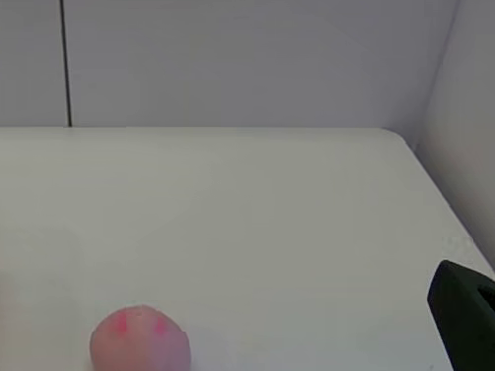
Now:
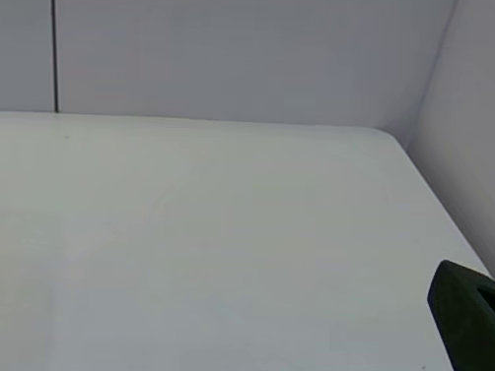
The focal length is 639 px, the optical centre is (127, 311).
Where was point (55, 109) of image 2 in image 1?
[70, 123]
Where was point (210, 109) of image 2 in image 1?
[219, 117]
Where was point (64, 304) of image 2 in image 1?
[83, 319]
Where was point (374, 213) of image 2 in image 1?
[381, 215]
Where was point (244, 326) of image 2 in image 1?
[255, 334]
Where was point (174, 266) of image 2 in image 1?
[187, 277]
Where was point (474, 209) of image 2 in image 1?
[482, 207]
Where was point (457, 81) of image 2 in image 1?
[461, 80]
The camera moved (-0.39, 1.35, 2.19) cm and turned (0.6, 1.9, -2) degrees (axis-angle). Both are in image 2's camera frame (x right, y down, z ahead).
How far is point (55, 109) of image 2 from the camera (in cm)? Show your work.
Same point in image 1: (70, 123)
Lens distortion: small
With the camera's turn undone = (70, 123) rotated by (-0.6, -1.9, 2) degrees = (55, 127)
Parallax in y = 127 - 109 = 18 px
Pixels from centre = 127 - 311 = -184 px
Depth = (focal length * move down - pixels from centre * move ahead) / parallax = (639 * 1.35 - (-184) * 2.19) / 18 = (862.65 - (-402.96)) / 18 = 1265.61 / 18 = 70.3 cm
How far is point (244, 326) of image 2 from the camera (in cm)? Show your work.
Same point in image 1: (255, 334)
Lens distortion: small
With the camera's turn undone = (255, 334) rotated by (-0.6, -1.9, 2) degrees = (232, 345)
Parallax in y = 345 - 326 = 19 px
Pixels from centre = 345 - 311 = 34 px
Depth = (focal length * move down - pixels from centre * move ahead) / parallax = (639 * 1.35 - 34 * 2.19) / 19 = (862.65 - 74.46) / 19 = 788.19 / 19 = 41.5 cm
